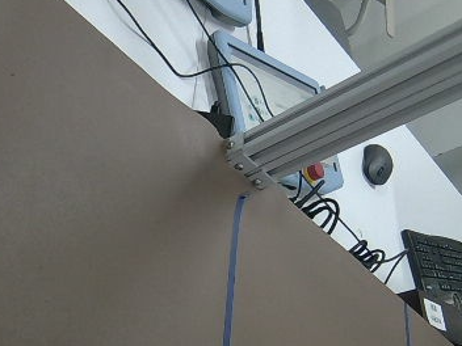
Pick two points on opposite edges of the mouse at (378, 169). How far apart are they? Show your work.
Real span ~ 8.6 cm
Edge pixels: (378, 144), (378, 184)
Span in the image = 184 - 144 = 40 px
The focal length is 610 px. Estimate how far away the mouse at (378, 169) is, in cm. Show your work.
Distance from the camera = focal length * real span / span in the image = 610 * 8.6 / 40 = 131.2 cm
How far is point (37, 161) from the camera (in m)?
0.47
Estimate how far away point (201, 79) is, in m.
0.87
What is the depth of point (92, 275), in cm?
47.4
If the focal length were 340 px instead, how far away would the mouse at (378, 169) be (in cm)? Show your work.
Distance from the camera = focal length * real span / span in the image = 340 * 8.6 / 40 = 73.1 cm
